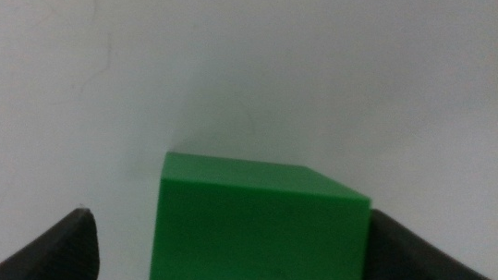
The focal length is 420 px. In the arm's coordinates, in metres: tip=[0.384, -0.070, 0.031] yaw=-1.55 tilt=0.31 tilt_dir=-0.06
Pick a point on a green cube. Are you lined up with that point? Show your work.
Green cube: at (258, 229)
Where the gripper would land: (225, 242)
Offset right in the picture: about 0.007 m
Offset up in the picture: about 0.008 m
Picture right, in the arm's axes = (cos(yaw), sin(yaw)) = (cos(-1.55), sin(-1.55)) = (0.021, -1.000)
Picture up, in the arm's axes = (-sin(yaw), cos(yaw)) = (1.000, 0.021)
Move = offset right * picture right + offset up * picture up = 0.007 * (0.021, -1.000) + 0.008 * (1.000, 0.021) = (0.008, -0.007) m
Target = tip + move = (0.384, -0.070) + (0.008, -0.007) = (0.392, -0.077) m
Length of the move = sqrt(0.008^2 + (-0.007)^2) = 0.011 m
Lined up (within 0.02 m)? 0.011 < 0.02, so yes
